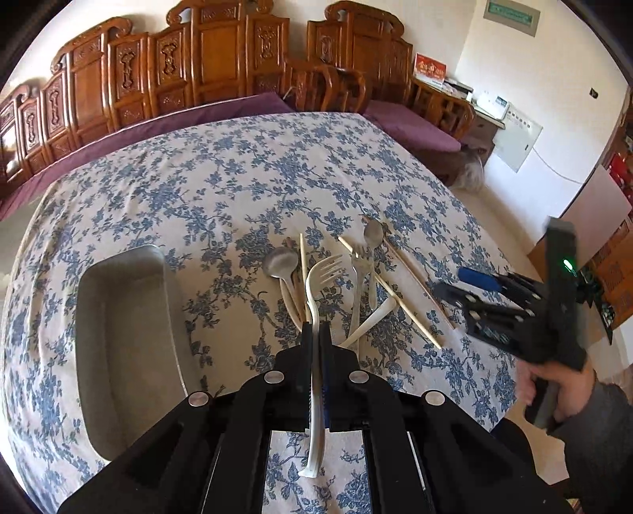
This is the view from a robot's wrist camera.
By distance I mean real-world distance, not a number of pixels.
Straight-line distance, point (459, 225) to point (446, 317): 21.0 centimetres.
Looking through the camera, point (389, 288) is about 29.2 centimetres away.
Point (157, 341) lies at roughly 21.3 centimetres from the camera.
